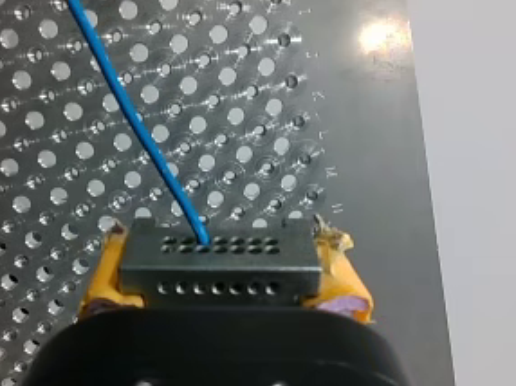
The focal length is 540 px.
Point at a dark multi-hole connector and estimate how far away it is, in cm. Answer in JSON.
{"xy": [217, 271], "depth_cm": 11.3}
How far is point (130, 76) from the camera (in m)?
0.270
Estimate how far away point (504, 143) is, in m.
0.290
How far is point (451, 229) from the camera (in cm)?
30.0
